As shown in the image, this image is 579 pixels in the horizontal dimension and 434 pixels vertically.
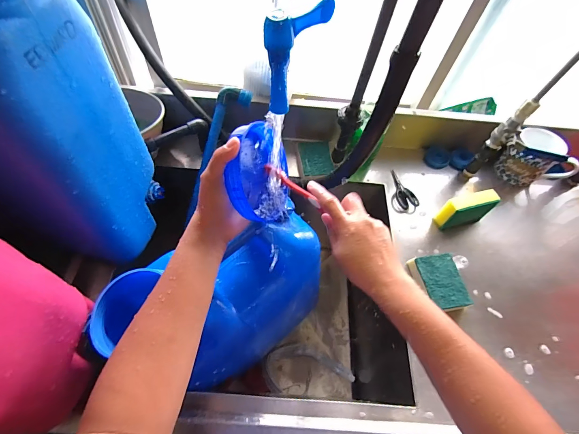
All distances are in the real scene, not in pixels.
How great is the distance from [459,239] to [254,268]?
0.446 meters

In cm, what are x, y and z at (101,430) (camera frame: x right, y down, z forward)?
(-16.2, 18.4, 26.1)

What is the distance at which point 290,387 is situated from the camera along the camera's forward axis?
30.54 inches

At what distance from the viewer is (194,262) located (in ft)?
1.087

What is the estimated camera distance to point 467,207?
596mm

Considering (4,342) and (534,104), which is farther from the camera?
(534,104)

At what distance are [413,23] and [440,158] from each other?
53.2 cm

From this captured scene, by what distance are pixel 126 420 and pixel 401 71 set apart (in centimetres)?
41.1

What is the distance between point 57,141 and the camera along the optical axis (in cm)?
30.8

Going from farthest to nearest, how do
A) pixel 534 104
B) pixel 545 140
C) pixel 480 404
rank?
pixel 545 140, pixel 534 104, pixel 480 404

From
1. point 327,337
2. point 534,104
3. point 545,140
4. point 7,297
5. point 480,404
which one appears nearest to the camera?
point 7,297

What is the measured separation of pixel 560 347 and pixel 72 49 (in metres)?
0.817

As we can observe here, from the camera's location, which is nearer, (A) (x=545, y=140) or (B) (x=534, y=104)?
(B) (x=534, y=104)

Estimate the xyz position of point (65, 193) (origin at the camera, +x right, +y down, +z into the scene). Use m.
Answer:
(-0.271, -0.029, 0.360)

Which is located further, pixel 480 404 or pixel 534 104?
pixel 534 104

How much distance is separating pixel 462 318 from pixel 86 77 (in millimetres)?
672

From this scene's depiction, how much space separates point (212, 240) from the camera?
34.3 centimetres

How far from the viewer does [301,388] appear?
0.776 meters

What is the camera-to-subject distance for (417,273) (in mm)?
575

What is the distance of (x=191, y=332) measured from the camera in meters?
0.323

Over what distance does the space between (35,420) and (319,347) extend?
0.618 meters

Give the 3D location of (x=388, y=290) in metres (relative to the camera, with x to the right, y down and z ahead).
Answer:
(0.111, 0.083, 0.351)

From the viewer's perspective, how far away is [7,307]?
0.268 m
